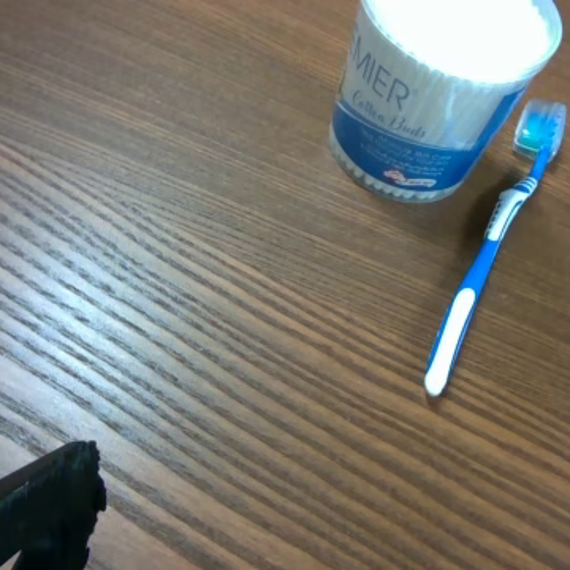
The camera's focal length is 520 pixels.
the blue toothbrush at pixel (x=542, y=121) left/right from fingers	Right 11 cm
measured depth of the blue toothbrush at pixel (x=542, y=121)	28 cm
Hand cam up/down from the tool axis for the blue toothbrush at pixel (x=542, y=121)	Up
